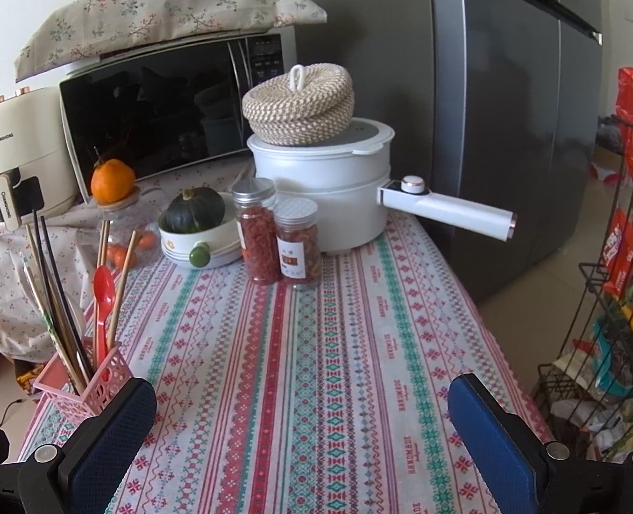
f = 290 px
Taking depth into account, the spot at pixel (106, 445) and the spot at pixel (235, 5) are 700 mm apart.
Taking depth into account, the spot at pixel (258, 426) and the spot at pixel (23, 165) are 678 mm apart.
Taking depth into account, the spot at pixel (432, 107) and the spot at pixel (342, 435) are 565 mm apart.
